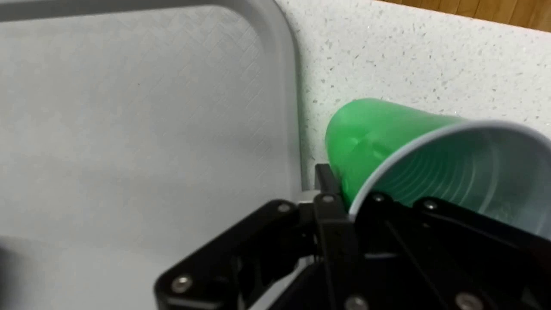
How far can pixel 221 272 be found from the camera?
8.9 cm

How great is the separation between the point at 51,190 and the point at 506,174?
0.309 meters

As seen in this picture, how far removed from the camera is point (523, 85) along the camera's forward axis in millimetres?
221

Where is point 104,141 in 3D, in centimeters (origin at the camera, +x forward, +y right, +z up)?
(23.8, -13.2, 0.7)

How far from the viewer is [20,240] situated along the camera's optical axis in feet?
0.877

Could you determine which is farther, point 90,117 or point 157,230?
point 157,230

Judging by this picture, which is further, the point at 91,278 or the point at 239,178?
the point at 91,278

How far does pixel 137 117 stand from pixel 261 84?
0.310ft

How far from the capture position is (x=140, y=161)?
24.2cm

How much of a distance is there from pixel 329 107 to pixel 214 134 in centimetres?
8.7

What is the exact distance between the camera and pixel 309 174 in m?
0.246

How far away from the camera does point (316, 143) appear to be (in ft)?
0.783

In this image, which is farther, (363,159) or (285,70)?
(285,70)

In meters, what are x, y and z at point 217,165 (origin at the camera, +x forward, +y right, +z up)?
(0.242, -0.047, -0.011)

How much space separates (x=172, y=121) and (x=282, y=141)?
0.083m

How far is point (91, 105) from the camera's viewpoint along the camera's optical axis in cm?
23.0

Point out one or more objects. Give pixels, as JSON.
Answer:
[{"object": "green cup", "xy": [431, 159]}]

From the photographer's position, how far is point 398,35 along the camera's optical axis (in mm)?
213
